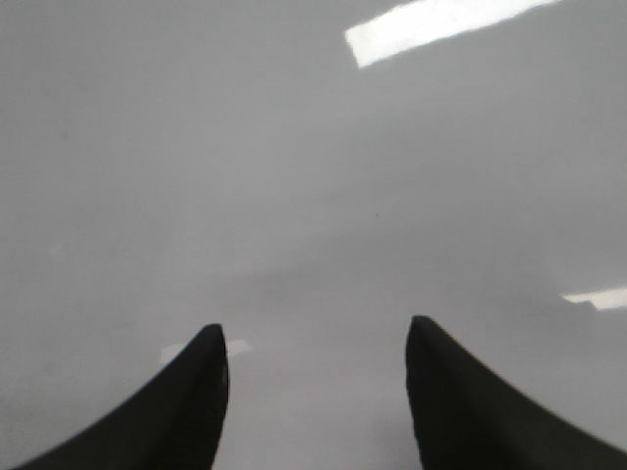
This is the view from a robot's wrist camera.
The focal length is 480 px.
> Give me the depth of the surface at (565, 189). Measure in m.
About 0.207 meters
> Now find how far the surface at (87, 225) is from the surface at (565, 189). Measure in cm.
About 25.9 centimeters
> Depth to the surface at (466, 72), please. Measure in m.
About 0.220 meters
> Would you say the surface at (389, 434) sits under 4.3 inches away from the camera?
No
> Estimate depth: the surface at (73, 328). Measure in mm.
About 295 millimeters
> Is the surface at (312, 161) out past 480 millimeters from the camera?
No
